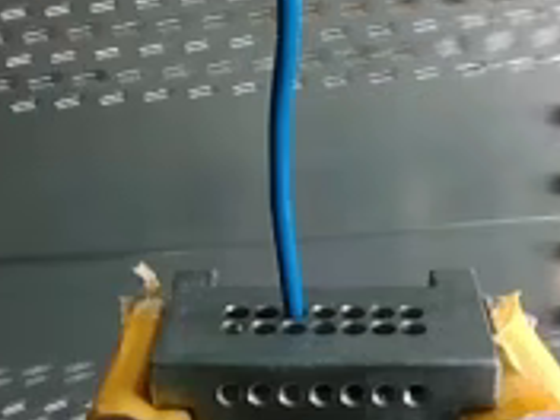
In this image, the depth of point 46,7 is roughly 0.422 meters.
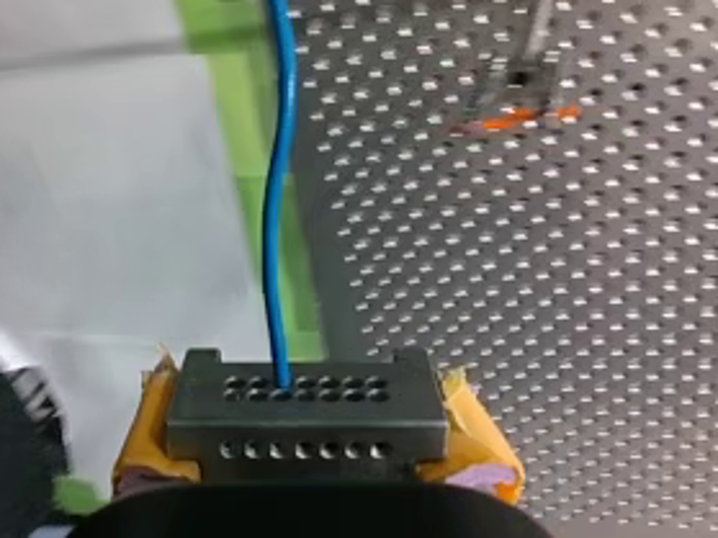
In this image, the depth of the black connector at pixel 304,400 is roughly 0.118 meters.
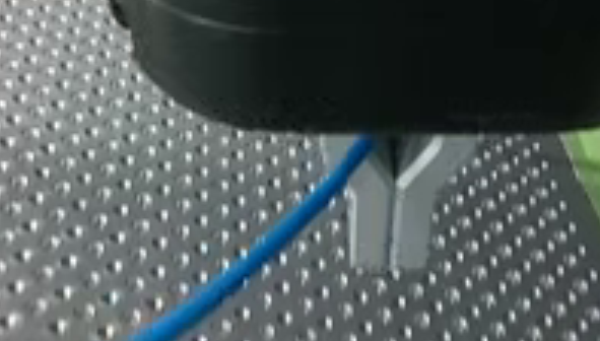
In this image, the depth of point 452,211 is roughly 0.526 meters.
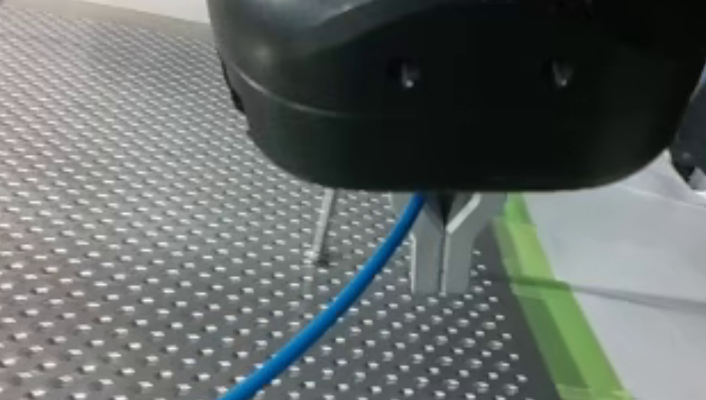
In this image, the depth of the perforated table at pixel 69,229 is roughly 0.479 meters.
